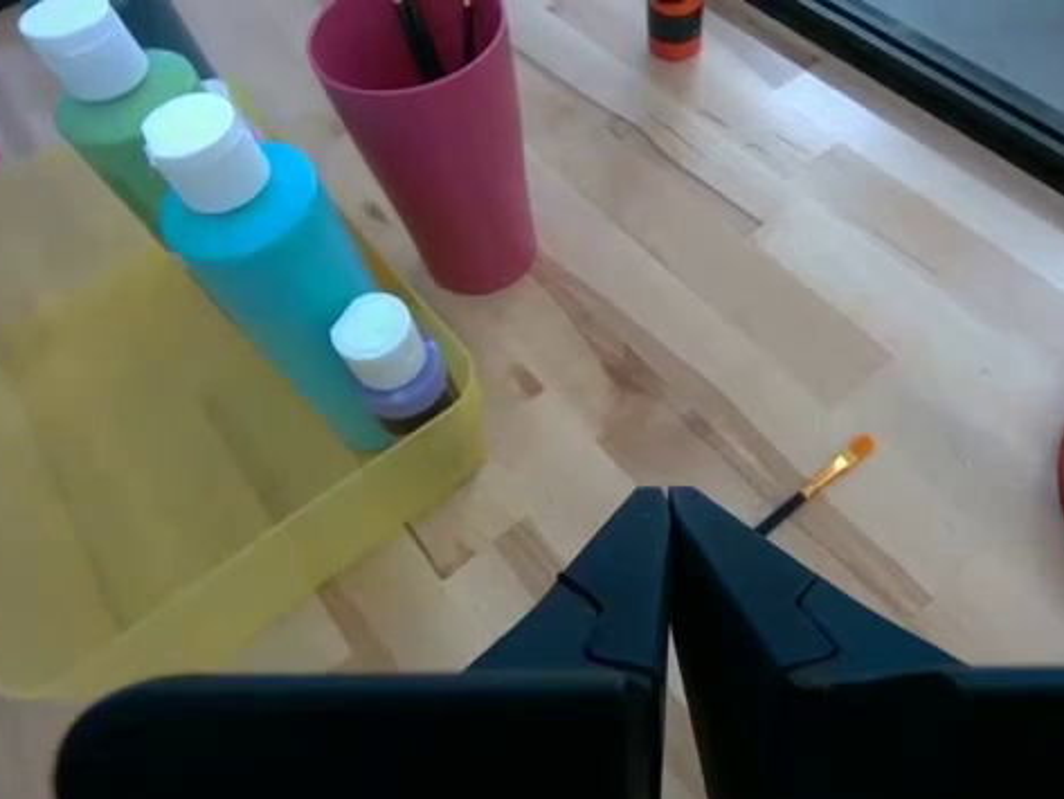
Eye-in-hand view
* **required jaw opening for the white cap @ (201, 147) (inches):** 1.0
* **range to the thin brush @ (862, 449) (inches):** 12.4
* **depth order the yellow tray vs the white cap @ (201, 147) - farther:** yellow tray
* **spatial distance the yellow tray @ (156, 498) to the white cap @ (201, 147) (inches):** 7.8
